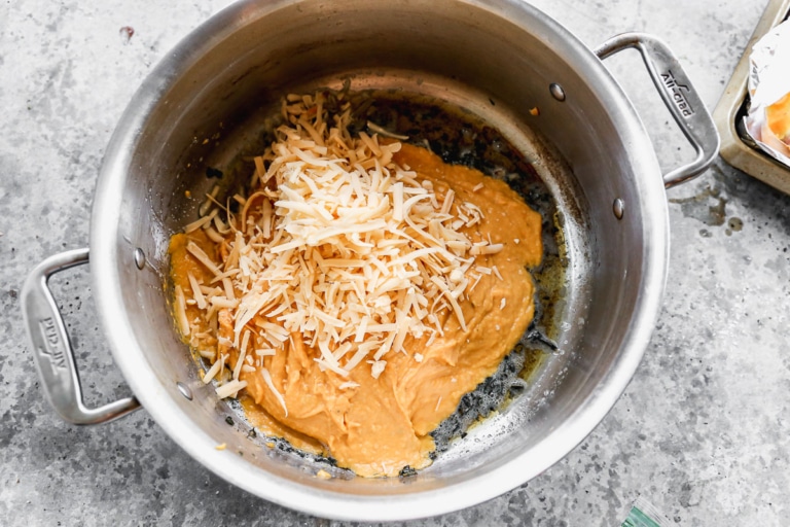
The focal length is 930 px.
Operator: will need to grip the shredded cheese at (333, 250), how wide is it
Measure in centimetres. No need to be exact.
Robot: 14
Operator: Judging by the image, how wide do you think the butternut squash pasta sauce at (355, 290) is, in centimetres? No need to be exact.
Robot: 18
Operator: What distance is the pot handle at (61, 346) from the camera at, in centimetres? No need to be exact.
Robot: 40
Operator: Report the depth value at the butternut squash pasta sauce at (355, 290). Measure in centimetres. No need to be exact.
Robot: 44
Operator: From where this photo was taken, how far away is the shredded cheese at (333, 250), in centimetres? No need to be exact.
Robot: 45
